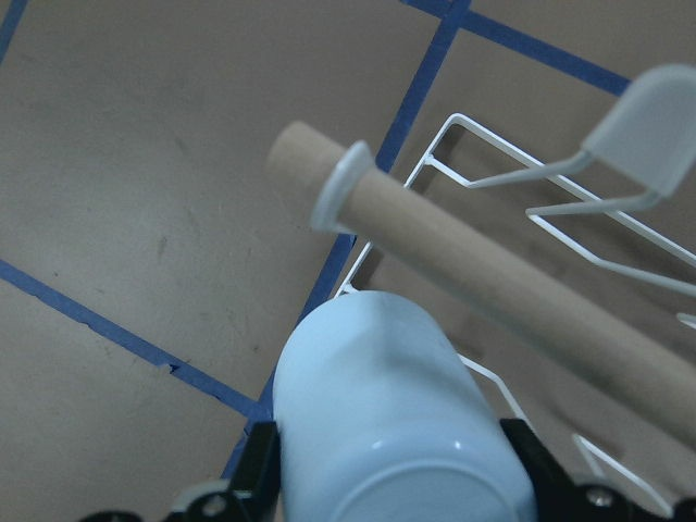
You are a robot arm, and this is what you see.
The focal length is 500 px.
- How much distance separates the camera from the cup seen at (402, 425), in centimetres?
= 11.8
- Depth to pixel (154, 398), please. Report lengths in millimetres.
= 288
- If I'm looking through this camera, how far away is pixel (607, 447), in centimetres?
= 25.4
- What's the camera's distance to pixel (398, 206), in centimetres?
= 19.7
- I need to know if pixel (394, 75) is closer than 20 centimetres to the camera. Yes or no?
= no
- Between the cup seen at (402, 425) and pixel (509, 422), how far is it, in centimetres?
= 4.7
